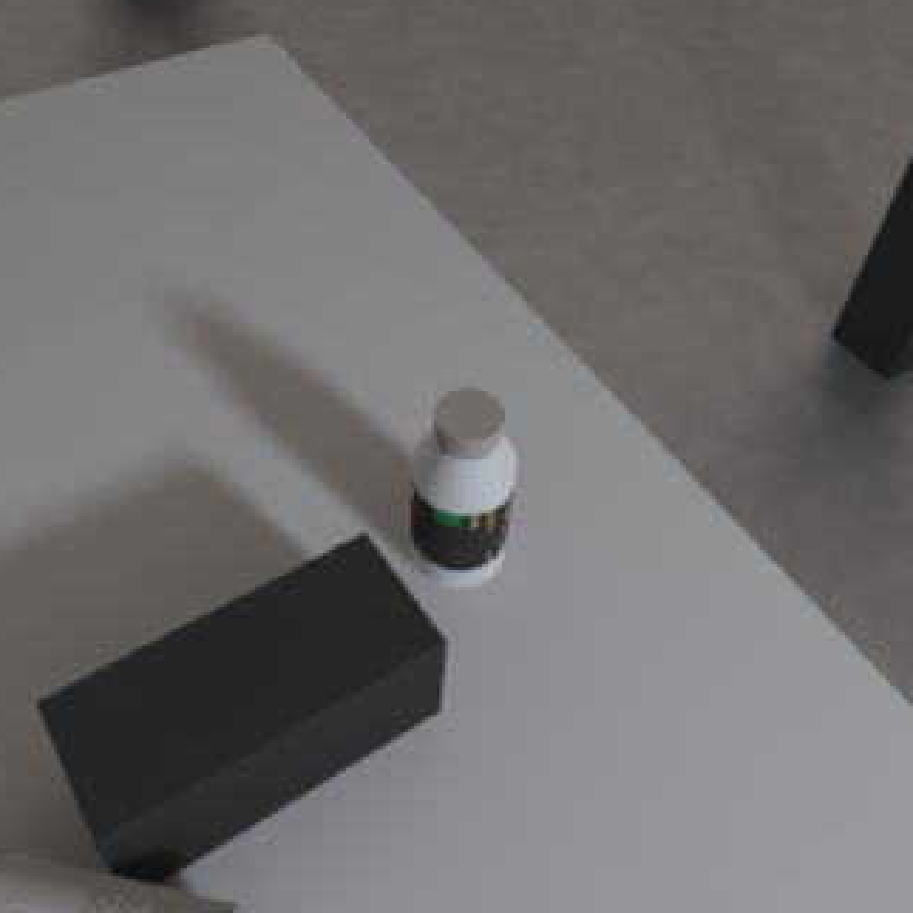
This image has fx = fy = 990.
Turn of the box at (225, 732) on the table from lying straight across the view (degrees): 35°
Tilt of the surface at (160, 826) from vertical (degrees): 1°
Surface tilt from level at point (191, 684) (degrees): 0°
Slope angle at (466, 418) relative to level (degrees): 0°
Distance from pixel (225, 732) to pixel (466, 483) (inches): 5.6 in
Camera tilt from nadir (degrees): 39°
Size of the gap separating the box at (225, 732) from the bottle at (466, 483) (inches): 1.3 in
